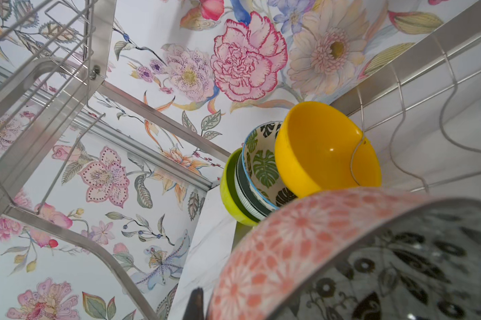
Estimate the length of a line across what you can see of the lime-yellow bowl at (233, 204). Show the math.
Physical span ≈ 8.3 cm
Edges: (228, 159), (243, 223)
Span in pixels = √((243 - 228)² + (223 - 159)²) = 66 px
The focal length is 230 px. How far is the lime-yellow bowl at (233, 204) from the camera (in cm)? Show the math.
Distance = focal length · physical span / span in pixels = 230 · 8.3 / 66 = 28.9 cm
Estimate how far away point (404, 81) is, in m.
0.24
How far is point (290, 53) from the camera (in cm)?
35.5
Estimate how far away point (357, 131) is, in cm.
25.0
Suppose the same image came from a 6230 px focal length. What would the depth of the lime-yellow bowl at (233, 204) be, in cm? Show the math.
Distance = focal length · physical span / span in pixels = 6230 · 8.3 / 66 = 783.5 cm
